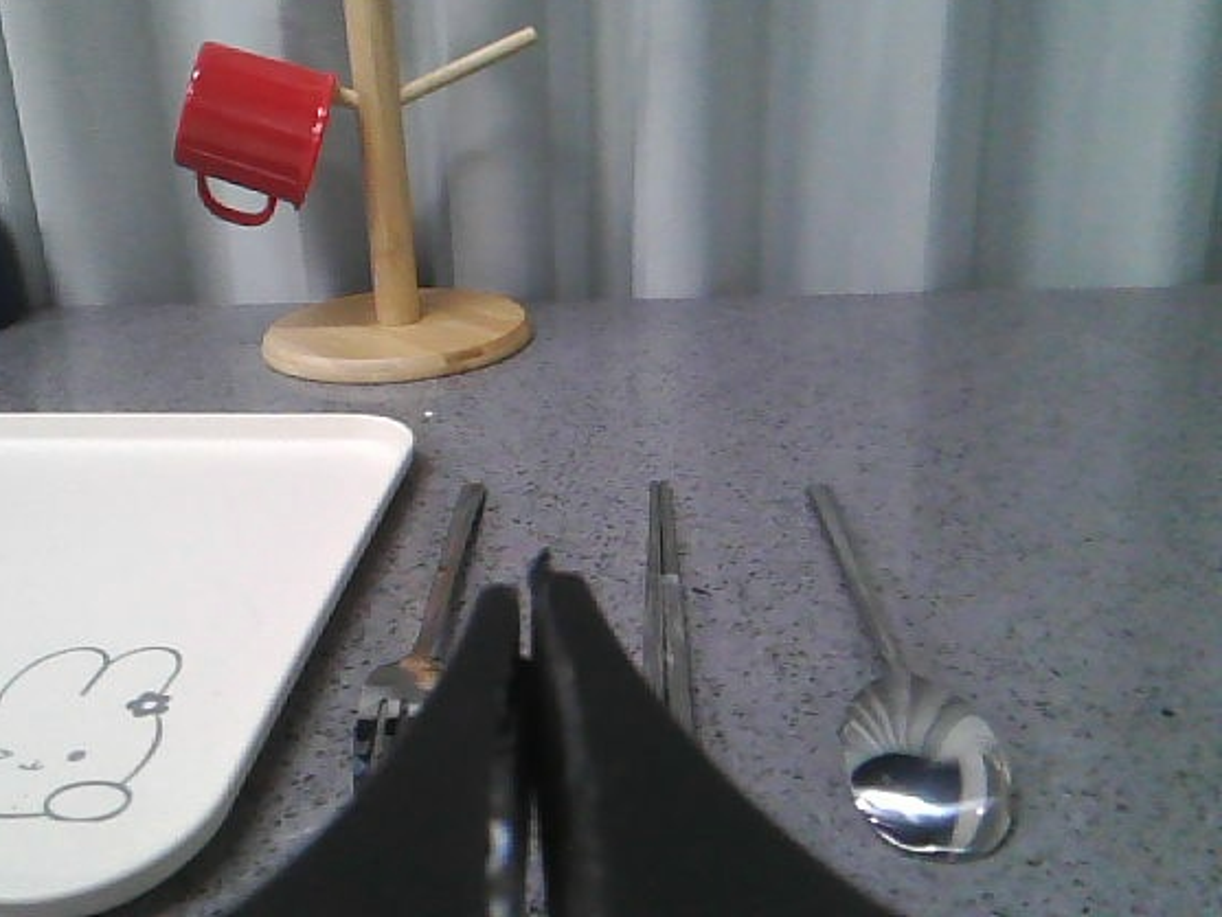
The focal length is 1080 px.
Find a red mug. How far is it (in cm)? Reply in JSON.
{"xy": [253, 117], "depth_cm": 51.9}
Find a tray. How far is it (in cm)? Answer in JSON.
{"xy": [73, 608], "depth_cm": 34.6}
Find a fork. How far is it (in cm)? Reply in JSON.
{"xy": [400, 685], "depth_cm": 26.6}
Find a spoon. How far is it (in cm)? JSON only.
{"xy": [926, 762], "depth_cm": 25.0}
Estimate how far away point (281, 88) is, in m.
0.52
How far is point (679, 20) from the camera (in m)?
0.62
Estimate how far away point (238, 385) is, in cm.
54.9
